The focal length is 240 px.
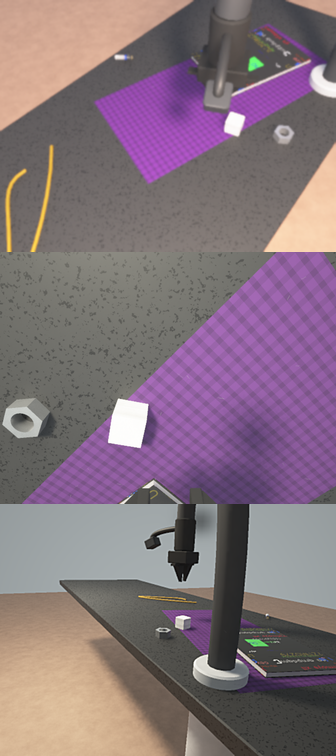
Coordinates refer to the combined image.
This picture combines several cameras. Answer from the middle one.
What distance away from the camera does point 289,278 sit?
192 mm

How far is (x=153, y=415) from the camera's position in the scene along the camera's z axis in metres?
0.240

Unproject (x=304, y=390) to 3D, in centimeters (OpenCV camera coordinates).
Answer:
(13.1, 1.2, 23.2)

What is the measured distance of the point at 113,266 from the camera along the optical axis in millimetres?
187

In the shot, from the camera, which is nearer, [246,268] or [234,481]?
[246,268]

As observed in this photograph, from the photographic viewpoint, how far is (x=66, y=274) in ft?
0.617

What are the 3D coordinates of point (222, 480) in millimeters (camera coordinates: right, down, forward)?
(62, 117, 276)

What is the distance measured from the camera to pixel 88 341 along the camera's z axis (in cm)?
21.0

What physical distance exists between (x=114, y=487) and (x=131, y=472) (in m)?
0.030

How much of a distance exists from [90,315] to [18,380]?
0.094m

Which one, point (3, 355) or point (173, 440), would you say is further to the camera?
point (173, 440)

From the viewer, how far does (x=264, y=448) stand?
25.9cm

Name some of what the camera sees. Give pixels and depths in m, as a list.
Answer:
- nut (22, 424): 0.232 m
- cube (128, 423): 0.208 m

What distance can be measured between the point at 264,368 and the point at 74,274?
18.1 centimetres

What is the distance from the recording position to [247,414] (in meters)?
0.241

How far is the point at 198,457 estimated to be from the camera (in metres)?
0.262

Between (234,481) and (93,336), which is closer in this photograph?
(93,336)

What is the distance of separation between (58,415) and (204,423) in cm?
14.5
